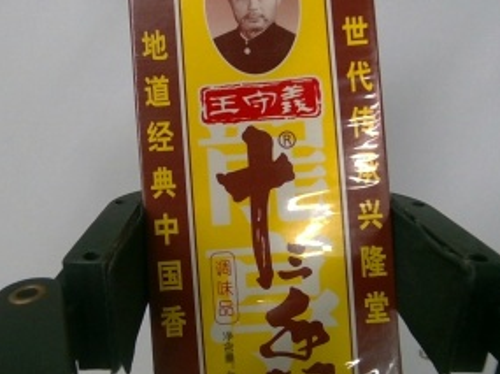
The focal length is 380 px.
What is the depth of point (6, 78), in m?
0.278
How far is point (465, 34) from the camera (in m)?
0.186
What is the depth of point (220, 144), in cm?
8.0
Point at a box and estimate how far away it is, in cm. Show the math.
Pixel: (267, 192)
Opposite edges: (143, 194), (387, 178)
Size in the image = √((387 - 143)² + (194 - 178)²) = 245 px
True size ≈ 5.2 cm
Depth = focal length · true size / size in the image = 380 · 5.2 / 245 = 8.1 cm
